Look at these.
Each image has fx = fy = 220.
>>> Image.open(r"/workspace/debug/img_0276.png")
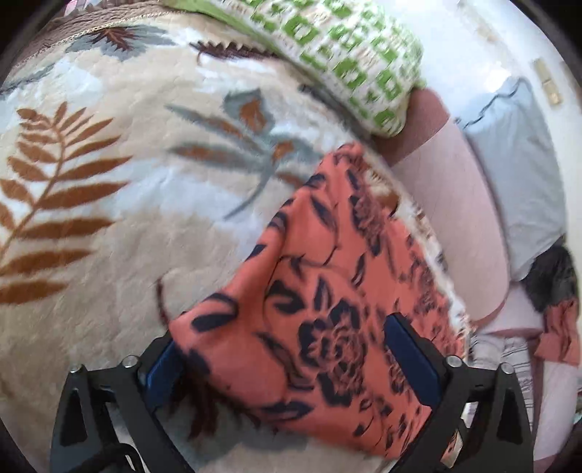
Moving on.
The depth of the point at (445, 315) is 311 millimetres.
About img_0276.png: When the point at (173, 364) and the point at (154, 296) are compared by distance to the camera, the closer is the point at (173, 364).
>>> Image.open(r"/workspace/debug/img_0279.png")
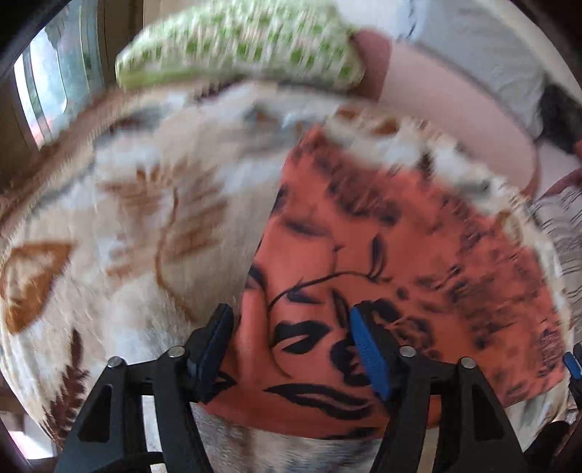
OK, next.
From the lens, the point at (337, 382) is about 93 millimetres away.
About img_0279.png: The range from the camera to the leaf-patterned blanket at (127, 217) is 158 millimetres.
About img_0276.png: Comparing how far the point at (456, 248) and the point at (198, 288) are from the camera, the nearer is the point at (198, 288).
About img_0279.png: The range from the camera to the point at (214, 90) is 314 millimetres.
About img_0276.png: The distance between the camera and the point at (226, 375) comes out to 82 millimetres.
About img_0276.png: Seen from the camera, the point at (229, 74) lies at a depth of 185 millimetres.
